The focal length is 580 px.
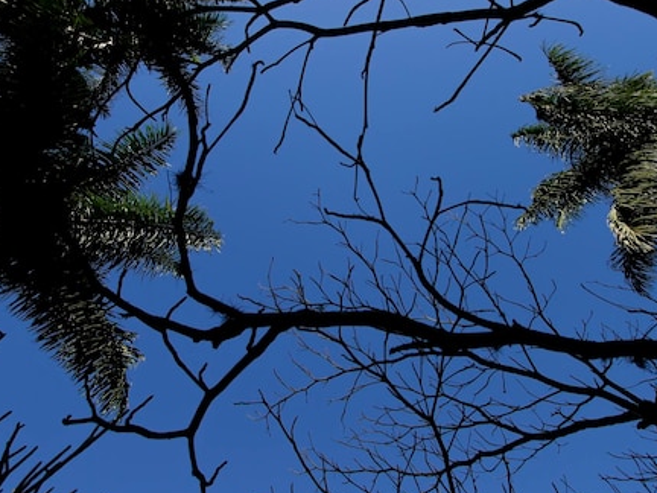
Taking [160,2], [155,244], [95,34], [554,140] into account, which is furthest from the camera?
[554,140]

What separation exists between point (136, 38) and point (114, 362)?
394 cm

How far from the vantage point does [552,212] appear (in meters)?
9.92

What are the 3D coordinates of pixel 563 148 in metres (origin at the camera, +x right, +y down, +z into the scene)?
(4.02, -1.68, 9.73)

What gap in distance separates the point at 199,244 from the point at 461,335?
6.04 metres

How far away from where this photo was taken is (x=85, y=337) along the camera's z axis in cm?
716

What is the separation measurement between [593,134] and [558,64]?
1.16 m

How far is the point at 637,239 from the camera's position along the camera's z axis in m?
6.77

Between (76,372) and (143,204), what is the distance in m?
2.14

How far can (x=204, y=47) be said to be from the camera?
252 inches

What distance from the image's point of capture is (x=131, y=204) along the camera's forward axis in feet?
24.1

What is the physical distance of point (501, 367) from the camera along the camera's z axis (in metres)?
2.38

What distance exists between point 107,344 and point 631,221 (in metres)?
6.80

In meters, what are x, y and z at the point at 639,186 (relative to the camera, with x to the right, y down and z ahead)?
(3.16, -0.61, 5.76)

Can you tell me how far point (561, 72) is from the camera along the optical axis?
8.34 m

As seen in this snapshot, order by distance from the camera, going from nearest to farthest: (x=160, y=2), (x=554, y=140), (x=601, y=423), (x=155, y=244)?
(x=601, y=423) → (x=160, y=2) → (x=155, y=244) → (x=554, y=140)

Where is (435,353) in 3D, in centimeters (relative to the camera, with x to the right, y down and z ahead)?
(39, 39, 214)

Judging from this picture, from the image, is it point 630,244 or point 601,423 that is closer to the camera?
point 601,423

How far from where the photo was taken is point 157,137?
285 inches

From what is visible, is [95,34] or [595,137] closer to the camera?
[95,34]

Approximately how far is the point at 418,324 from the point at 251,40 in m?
1.14

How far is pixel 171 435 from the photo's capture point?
69.8 inches

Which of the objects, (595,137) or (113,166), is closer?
(113,166)
